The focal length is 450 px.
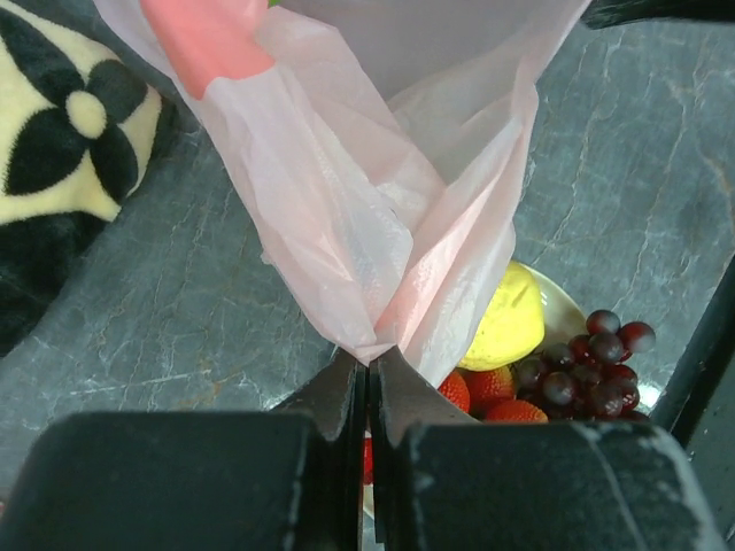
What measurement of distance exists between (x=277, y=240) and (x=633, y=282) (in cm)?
32.2

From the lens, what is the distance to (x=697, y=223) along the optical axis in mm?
356

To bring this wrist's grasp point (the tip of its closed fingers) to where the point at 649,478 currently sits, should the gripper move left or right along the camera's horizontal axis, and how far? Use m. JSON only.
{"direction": "right", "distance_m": 0.021}

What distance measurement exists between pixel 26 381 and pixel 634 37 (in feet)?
1.689

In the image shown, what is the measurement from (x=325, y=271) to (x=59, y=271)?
0.710 ft

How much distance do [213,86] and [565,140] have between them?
0.298m

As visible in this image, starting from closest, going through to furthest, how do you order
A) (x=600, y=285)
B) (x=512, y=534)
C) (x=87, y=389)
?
(x=512, y=534), (x=87, y=389), (x=600, y=285)

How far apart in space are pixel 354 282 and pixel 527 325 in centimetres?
16.3

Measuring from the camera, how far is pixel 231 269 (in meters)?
0.315

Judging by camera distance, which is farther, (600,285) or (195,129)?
(600,285)

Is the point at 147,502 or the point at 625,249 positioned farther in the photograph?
the point at 625,249

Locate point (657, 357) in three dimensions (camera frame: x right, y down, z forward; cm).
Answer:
(22.1, 6.3, 34.8)

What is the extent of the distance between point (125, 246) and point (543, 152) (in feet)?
1.023

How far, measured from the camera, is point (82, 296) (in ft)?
0.993

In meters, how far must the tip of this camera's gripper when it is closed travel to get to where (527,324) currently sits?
0.139

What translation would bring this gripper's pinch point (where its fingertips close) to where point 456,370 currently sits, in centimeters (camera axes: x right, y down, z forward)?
(5.4, 4.1, 13.7)

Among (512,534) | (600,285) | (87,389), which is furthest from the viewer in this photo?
(600,285)

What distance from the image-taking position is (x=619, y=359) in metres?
0.295

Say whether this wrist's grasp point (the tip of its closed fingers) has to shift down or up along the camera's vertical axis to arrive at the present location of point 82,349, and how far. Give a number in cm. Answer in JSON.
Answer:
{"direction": "down", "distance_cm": 3.0}

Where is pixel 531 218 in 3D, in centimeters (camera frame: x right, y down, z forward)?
(11.9, -4.4, 34.0)

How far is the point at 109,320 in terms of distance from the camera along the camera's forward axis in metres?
0.304

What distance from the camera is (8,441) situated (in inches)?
11.60

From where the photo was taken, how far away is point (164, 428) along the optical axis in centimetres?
3.3

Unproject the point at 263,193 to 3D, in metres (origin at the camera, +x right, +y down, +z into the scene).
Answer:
(-0.030, -0.023, 0.122)

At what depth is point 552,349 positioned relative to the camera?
11.74 inches

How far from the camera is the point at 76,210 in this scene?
252 mm

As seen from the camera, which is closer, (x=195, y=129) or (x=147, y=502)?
(x=147, y=502)
